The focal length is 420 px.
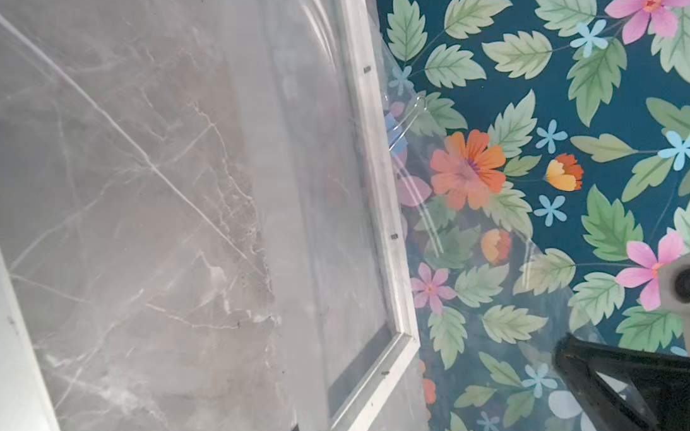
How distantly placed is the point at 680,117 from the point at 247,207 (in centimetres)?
42.1

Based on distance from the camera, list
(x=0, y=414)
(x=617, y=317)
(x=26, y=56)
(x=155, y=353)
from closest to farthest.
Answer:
(x=0, y=414), (x=26, y=56), (x=155, y=353), (x=617, y=317)

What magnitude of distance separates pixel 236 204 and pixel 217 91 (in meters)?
0.061

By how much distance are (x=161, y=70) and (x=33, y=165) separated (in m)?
0.079

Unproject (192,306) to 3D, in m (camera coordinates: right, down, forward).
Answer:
(-0.078, 0.044, 0.210)

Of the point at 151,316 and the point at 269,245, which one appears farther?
the point at 269,245

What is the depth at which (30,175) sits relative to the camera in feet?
0.506

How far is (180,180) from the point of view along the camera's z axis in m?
0.214

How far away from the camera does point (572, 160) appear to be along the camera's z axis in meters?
0.464

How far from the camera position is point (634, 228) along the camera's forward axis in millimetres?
443

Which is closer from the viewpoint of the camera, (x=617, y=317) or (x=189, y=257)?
(x=189, y=257)

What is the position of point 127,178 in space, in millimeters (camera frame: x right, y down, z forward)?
(-98, -15, 188)

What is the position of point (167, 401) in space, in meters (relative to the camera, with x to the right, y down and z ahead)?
(-0.084, 0.082, 0.191)

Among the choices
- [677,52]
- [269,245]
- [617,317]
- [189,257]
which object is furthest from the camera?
[617,317]

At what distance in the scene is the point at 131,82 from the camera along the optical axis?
19.7 cm

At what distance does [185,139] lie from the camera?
221 mm

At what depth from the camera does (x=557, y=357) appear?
0.703 ft

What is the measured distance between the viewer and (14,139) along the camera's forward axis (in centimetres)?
15.1

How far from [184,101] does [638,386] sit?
272 millimetres

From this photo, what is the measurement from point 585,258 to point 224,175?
406 mm

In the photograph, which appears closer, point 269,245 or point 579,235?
point 269,245

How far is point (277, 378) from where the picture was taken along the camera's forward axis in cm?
26.0

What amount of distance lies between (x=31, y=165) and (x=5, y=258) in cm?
3.3
